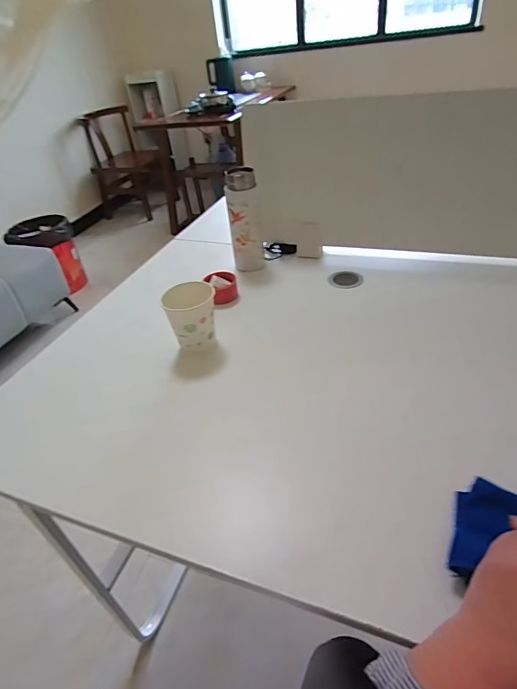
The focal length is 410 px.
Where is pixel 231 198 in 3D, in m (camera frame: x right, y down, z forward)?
(-0.045, -0.246, 0.684)

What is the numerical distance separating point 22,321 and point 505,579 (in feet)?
6.47

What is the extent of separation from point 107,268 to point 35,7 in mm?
1321

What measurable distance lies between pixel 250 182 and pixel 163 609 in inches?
37.98

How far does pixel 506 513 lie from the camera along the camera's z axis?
1.118 feet

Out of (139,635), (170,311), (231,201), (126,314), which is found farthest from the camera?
(139,635)

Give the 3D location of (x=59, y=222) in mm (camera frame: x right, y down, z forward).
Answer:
(-1089, -667, 2226)

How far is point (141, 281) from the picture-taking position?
777 millimetres

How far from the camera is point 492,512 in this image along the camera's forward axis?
0.34 meters

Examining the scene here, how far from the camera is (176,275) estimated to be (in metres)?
0.82

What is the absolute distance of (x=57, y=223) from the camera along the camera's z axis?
88.05 inches

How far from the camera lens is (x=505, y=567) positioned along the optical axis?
0.865ft

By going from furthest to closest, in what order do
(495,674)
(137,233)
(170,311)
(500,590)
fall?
(137,233), (170,311), (500,590), (495,674)

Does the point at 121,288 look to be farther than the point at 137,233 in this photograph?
No

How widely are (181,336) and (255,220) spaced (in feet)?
0.90

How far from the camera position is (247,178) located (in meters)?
0.68

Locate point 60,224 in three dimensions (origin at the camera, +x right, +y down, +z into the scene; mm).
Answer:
(-1071, -647, 2197)

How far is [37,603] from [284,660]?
25.54 inches

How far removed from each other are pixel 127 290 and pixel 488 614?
2.279 feet

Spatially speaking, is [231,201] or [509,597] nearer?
[509,597]

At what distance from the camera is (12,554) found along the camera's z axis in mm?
1141

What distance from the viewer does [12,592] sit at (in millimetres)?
1083

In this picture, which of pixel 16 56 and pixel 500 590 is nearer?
pixel 500 590
